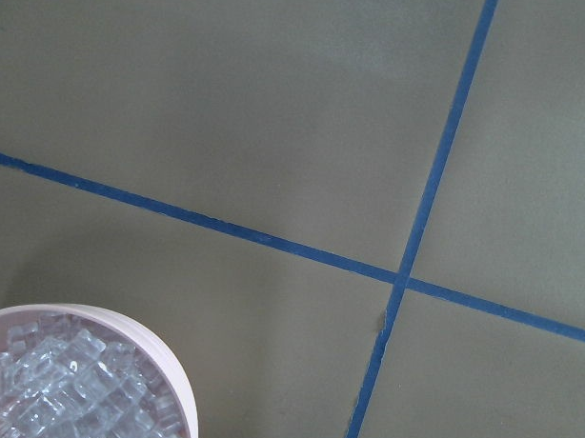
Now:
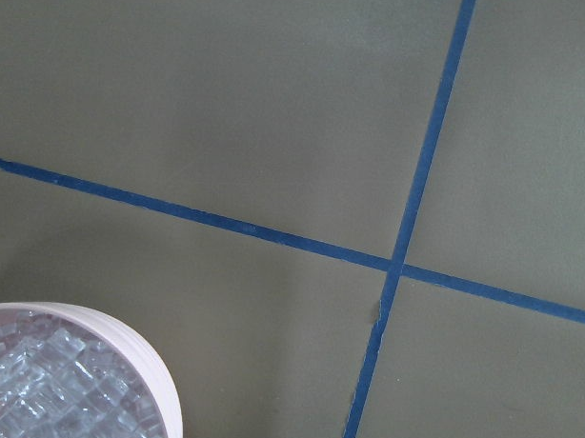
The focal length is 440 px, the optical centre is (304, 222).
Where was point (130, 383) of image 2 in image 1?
[149, 383]
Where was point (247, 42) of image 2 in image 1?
[270, 61]
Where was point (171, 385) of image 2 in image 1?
[187, 385]
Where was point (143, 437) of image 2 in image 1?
[159, 435]
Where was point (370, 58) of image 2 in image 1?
[386, 83]
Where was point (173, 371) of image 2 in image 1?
[185, 372]
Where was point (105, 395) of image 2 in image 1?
[126, 394]
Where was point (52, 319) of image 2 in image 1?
[73, 319]
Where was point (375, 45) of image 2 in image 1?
[391, 71]
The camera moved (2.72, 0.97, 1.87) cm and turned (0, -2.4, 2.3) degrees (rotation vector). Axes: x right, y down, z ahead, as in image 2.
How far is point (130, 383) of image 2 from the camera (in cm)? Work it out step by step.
Same point in image 1: (149, 383)
Lens distortion: small
With the camera's turn undone = (149, 383) rotated by (0, 2.4, -2.3) degrees = (176, 386)
Disparity in x = 176 - 130 = 46 px
Pixels from centre = 176 - 304 = -128 px
Depth = (focal length * move right - pixels from centre * move ahead) / disparity = (440 * 2.72 - (-128) * 1.87) / 46 = (1196.8 - (-239.36)) / 46 = 1436.16 / 46 = 31.2 cm
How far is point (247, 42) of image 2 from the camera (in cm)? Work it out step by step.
Same point in image 1: (270, 61)
Lens distortion: small
With the camera's turn undone = (270, 61) rotated by (0, 2.4, -2.3) degrees = (282, 63)
Disparity in x = 282 - 247 = 35 px
Pixels from centre = 282 - 304 = -22 px
Depth = (focal length * move right - pixels from centre * move ahead) / disparity = (440 * 2.72 - (-22) * 1.87) / 35 = (1196.8 - (-41.14)) / 35 = 1237.94 / 35 = 35.4 cm
